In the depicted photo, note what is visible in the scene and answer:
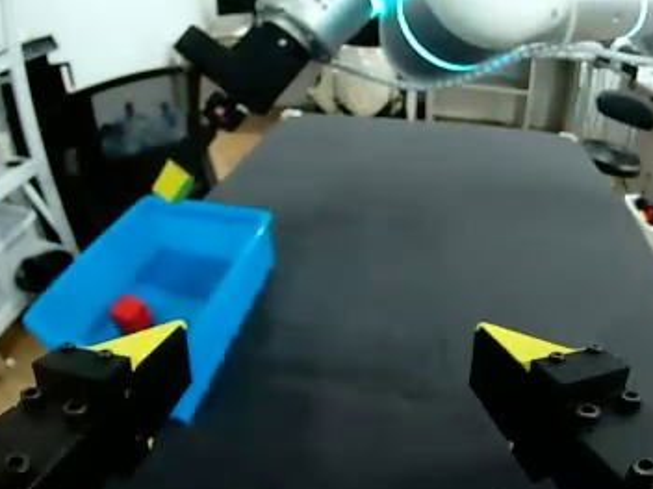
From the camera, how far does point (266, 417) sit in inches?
11.61

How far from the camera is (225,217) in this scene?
0.42 metres

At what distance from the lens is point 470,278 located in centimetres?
42.4

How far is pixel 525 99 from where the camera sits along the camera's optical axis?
255.1 cm

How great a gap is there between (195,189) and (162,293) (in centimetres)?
93.1

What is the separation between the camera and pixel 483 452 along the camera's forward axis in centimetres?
25.7

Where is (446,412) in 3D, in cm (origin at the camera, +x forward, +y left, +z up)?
(29.3, -9.7, -14.2)

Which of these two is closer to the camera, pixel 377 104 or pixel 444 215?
pixel 444 215

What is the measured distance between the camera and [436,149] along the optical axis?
0.73 meters

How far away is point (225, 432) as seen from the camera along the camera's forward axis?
0.921 feet

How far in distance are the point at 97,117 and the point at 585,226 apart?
3.969 feet

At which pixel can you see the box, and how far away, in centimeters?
[216, 312], 31.0 centimeters

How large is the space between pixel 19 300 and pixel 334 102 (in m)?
1.81

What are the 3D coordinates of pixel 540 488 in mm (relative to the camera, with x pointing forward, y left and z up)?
(222, -157, -193)

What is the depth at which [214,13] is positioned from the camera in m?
2.71

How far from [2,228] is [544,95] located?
11.328 feet

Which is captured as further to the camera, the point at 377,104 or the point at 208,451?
the point at 377,104

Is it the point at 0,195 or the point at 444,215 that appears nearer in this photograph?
the point at 444,215
